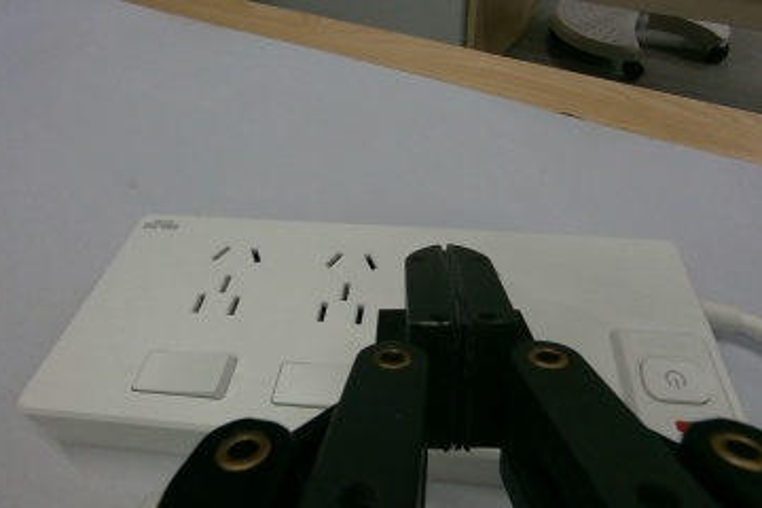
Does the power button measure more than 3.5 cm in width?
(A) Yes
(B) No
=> (B) No
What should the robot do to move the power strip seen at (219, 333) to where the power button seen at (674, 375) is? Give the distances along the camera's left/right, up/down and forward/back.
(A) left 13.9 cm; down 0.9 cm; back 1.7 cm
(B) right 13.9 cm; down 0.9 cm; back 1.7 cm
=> (B) right 13.9 cm; down 0.9 cm; back 1.7 cm
